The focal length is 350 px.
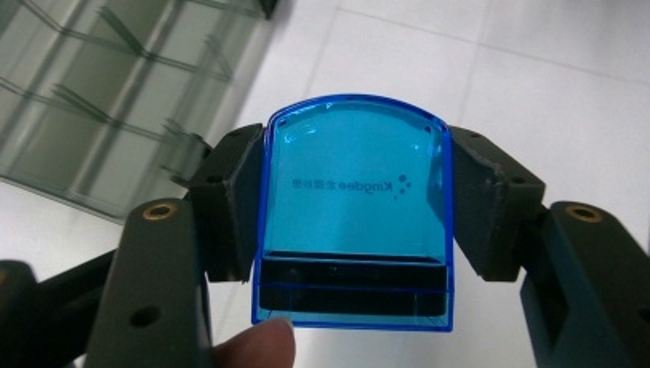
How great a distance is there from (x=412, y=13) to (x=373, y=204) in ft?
0.60

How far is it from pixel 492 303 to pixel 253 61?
0.20 m

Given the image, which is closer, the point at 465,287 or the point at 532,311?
the point at 532,311

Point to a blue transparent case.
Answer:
(356,213)

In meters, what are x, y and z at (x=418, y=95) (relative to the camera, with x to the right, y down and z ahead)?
(0.057, -0.054, 0.210)

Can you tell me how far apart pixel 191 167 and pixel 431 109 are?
0.14m

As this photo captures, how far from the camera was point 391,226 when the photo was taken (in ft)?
0.29

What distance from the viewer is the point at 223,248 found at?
0.264 ft

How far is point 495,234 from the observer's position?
0.08m

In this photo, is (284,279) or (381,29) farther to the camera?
(381,29)

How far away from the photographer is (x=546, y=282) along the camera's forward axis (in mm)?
72

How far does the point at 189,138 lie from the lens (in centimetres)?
17.6

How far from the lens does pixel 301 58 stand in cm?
21.9

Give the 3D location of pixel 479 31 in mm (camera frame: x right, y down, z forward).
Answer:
(98, -97, 219)

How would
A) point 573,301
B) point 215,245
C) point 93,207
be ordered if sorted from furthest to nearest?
point 93,207, point 215,245, point 573,301

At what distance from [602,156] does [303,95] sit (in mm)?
177

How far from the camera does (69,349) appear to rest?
65 millimetres

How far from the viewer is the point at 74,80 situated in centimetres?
21.7
